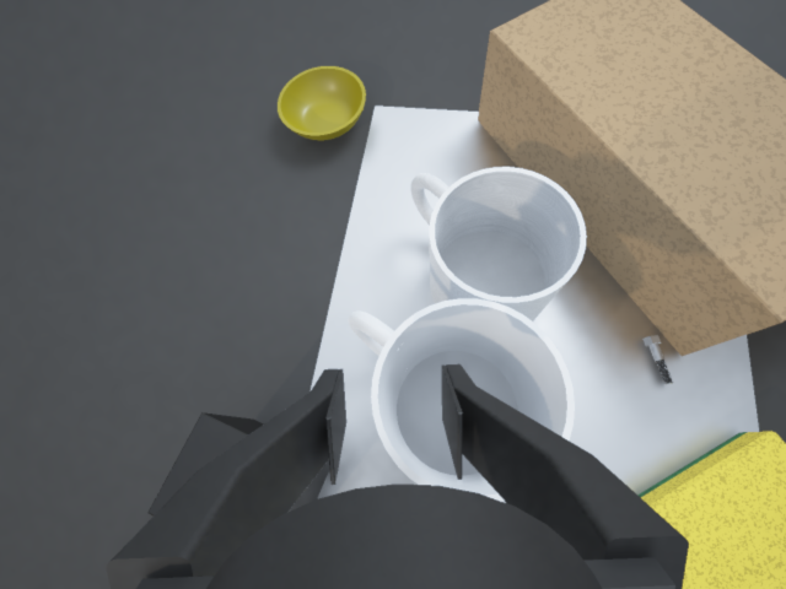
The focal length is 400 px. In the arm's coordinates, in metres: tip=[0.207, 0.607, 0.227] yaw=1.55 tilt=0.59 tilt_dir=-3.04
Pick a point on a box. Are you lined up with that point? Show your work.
Box: at (653, 153)
Going straight down, the gripper lands at: (410, 415)
Offset right in the image ≈ 0.155 m
Offset up in the image ≈ 0.135 m
Image right, in the arm's axes = (cos(yaw), sin(yaw)) = (cos(1.55), sin(1.55)) = (0.021, 1.000)
Image up, in the arm's axes = (-sin(yaw), cos(yaw)) = (-1.000, 0.021)
Move = offset right × image right + offset up × image up = 0.155 × (0.021, 1.000) + 0.135 × (-1.000, 0.021) = (-0.132, 0.158) m
New position = tip + move = (0.207, 0.607) + (-0.132, 0.158) = (0.075, 0.765) m
Distance to move = √((-0.132)² + 0.158²) = 0.206 m
Lined up (within 0.02 m)? 0.206 ≥ 0.02, so no
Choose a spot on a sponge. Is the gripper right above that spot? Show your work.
Sponge: at (730, 513)
Going straight down, the gripper lands at: (410, 415)
Offset right in the image ≈ 0.173 m
Offset up in the image ≈ -0.061 m
Image right, in the arm's axes = (cos(yaw), sin(yaw)) = (cos(1.55), sin(1.55)) = (0.021, 1.000)
Image up, in the arm's axes = (-sin(yaw), cos(yaw)) = (-1.000, 0.021)
Move = offset right × image right + offset up × image up = 0.173 × (0.021, 1.000) + (-0.061) × (-1.000, 0.021) = (0.065, 0.172) m
New position = tip + move = (0.207, 0.607) + (0.065, 0.172) = (0.272, 0.779) m
Distance to move = √(0.065² + 0.172²) = 0.184 m
Lined up (within 0.02 m)? 0.184 ≥ 0.02, so no
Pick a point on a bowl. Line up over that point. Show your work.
Bowl: at (322, 102)
Going straight down, the gripper lands at: (410, 415)
Offset right in the image ≈ -0.068 m
Offset up in the image ≈ 0.291 m
Image right, in the arm's axes = (cos(yaw), sin(yaw)) = (cos(1.55), sin(1.55)) = (0.021, 1.000)
Image up, in the arm's axes = (-sin(yaw), cos(yaw)) = (-1.000, 0.021)
Move = offset right × image right + offset up × image up = -0.068 × (0.021, 1.000) + 0.291 × (-1.000, 0.021) = (-0.292, -0.062) m
New position = tip + move = (0.207, 0.607) + (-0.292, -0.062) = (-0.085, 0.545) m
Distance to move = √((-0.292)² + (-0.062)²) = 0.299 m
Lined up before the move (within 0.02 m)? 0.299 ≥ 0.02, so no
